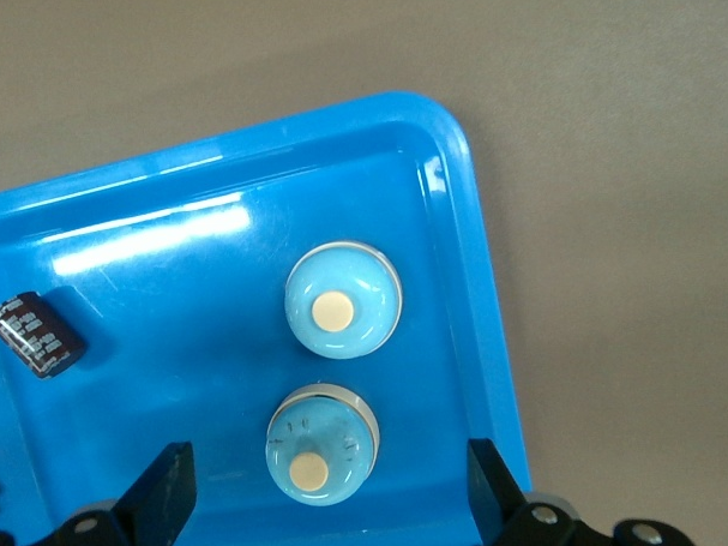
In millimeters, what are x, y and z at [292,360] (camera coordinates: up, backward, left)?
(-51, -270, 42)

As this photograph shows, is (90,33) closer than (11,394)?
Yes

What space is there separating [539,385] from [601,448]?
1.96 inches

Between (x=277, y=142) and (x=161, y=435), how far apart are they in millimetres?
194

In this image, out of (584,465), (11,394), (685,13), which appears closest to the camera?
(685,13)

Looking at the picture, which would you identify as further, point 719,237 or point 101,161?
point 101,161

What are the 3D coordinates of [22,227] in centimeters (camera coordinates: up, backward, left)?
(2.6, -26.5, 19.8)

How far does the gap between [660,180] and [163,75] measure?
27.5cm

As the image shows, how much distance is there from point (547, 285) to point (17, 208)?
28.8cm

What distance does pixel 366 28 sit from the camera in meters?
0.246

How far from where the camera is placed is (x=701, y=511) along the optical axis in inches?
9.95

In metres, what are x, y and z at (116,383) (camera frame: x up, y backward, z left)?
(-0.069, -0.285, 0.154)

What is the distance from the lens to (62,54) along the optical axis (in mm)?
269

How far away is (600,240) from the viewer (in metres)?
0.243

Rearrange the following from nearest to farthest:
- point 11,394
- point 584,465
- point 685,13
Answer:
1. point 685,13
2. point 584,465
3. point 11,394

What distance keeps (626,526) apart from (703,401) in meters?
0.195

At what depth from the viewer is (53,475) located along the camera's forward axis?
11.67 inches

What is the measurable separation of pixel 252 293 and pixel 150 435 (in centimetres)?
11.5

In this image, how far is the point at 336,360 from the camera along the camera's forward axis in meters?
0.266

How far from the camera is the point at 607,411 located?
25.3cm

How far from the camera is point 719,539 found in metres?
0.253

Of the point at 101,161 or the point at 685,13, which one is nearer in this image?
the point at 685,13

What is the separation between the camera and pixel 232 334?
0.894ft
